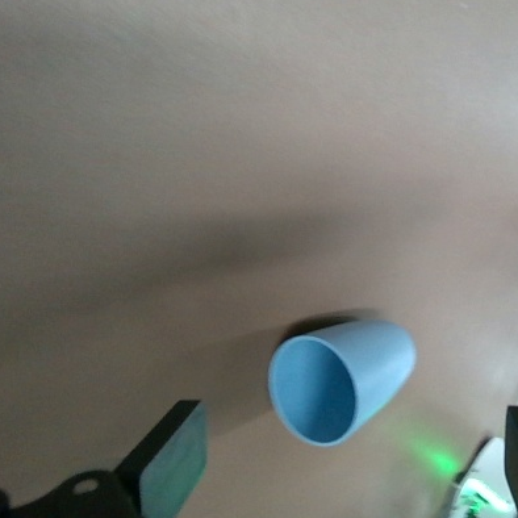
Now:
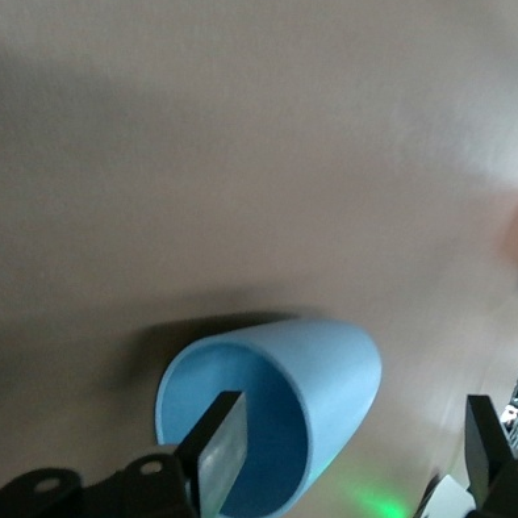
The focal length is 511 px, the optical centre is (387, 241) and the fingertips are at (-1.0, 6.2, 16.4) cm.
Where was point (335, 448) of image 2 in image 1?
[376, 407]
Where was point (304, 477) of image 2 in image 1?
[354, 421]
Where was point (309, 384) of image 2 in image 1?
[357, 366]
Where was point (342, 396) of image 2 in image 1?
[381, 374]
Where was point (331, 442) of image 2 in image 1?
[373, 403]
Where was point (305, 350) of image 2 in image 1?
[360, 345]
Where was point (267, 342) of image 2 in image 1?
[336, 339]
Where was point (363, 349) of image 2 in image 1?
[400, 342]
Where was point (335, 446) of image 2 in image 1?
[376, 406]
